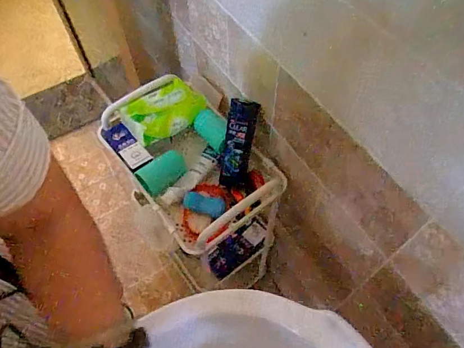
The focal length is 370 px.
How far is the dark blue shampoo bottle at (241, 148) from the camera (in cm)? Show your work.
Edge pixels: (246, 100), (229, 188)
True size ≈ 17.3 cm
Size in the image = √((246 - 229)² + (188 - 100)²) = 90 px
Distance from the camera = focal length · true size / size in the image = 370 · 17.3 / 90 = 71.1 cm
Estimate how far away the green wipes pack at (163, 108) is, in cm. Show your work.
Edge pixels: (131, 132), (202, 95)
True size ≈ 16.6 cm
Size in the image = √((202 - 131)² + (132 - 95)²) = 80 px
Distance from the camera = focal length · true size / size in the image = 370 · 16.6 / 80 = 76.8 cm
